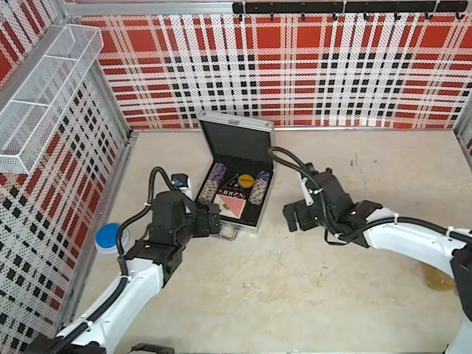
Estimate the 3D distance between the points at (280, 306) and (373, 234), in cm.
36.4
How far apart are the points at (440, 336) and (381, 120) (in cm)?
71.3
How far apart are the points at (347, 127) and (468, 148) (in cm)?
42.2
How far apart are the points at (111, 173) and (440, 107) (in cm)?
113.8
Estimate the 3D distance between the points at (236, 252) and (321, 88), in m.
0.588
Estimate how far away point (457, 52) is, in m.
1.046
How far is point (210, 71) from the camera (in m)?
1.096
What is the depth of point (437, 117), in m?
1.237
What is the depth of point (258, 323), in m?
0.832
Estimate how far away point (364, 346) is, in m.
0.808
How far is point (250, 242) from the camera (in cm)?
96.3
